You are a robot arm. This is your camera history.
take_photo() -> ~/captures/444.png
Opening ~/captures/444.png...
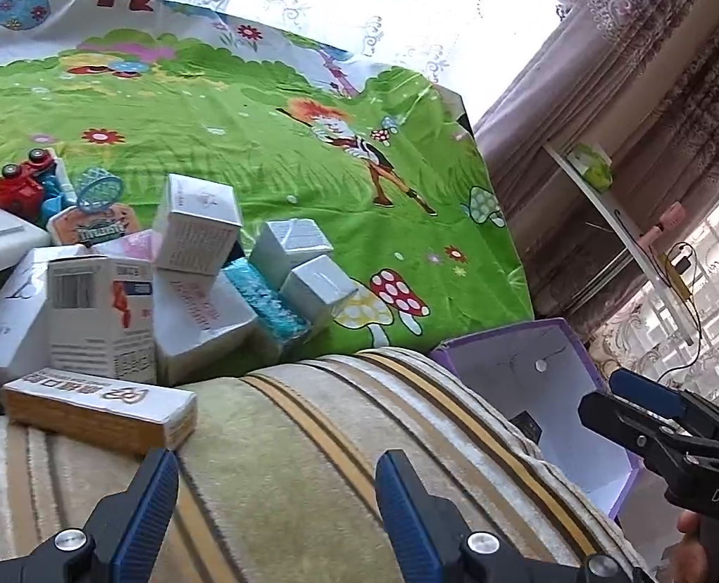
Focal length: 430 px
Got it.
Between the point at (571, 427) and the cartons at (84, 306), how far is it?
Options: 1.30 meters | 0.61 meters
0.61 meters

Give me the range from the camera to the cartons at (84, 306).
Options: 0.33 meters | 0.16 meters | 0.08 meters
0.16 meters

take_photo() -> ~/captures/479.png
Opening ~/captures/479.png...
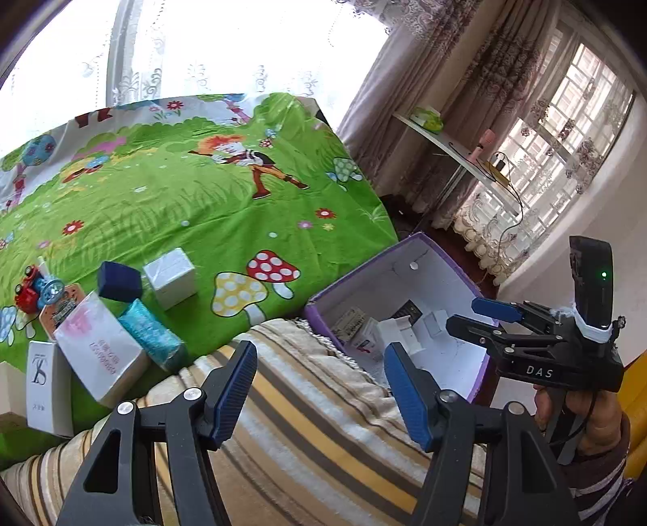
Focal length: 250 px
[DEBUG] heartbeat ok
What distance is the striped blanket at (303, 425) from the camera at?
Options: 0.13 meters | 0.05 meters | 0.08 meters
0.13 meters

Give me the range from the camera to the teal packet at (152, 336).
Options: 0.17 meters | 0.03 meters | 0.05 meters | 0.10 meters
0.17 meters

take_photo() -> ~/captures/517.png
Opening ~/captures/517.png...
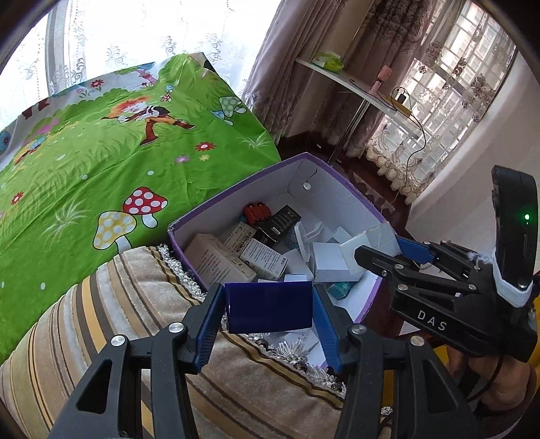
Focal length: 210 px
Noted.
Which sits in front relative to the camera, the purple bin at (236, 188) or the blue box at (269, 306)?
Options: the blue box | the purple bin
the blue box

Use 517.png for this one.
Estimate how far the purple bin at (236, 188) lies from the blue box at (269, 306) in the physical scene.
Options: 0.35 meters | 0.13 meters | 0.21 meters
0.21 meters

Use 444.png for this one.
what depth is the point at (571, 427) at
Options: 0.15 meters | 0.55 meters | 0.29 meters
0.55 meters

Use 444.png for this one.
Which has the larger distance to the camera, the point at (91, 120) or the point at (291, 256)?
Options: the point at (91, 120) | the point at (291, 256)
the point at (91, 120)

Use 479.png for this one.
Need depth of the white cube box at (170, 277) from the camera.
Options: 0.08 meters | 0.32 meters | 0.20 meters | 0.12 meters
0.20 meters

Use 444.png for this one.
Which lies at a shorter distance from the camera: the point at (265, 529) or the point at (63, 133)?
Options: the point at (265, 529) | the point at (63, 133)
the point at (265, 529)

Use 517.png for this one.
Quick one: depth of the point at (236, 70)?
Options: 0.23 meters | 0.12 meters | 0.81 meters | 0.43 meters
0.81 meters

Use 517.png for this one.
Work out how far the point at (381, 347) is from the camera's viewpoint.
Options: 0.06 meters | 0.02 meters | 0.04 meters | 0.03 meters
0.06 meters

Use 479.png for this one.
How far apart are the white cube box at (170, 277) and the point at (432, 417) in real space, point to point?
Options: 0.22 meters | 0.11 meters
0.22 meters

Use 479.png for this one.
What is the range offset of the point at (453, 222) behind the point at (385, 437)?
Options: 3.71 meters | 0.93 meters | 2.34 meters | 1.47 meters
1.47 meters

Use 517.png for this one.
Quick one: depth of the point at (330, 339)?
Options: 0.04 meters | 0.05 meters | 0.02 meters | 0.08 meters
0.08 meters

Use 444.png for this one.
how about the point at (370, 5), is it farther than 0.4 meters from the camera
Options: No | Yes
Yes

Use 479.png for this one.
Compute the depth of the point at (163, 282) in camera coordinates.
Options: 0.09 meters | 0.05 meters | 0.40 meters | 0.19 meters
0.19 meters

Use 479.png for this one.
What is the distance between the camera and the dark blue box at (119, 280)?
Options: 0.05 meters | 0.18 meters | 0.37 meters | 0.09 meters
0.18 meters

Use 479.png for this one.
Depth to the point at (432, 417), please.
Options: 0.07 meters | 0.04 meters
0.07 meters

